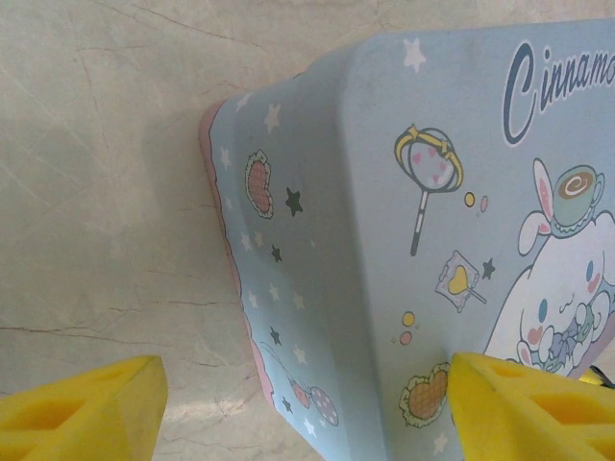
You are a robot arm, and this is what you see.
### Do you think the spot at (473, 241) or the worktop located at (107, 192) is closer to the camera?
the spot at (473, 241)

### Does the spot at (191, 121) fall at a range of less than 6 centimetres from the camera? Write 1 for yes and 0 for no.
0

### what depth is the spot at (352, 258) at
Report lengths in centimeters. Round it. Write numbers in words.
seven centimetres

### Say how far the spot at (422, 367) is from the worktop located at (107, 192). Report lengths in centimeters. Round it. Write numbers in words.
ten centimetres

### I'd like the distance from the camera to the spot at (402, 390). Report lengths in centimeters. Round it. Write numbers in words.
eight centimetres

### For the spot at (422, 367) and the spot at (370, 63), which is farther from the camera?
the spot at (422, 367)

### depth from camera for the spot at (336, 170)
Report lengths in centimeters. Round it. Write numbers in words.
seven centimetres

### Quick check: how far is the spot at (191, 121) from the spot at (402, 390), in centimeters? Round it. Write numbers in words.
ten centimetres

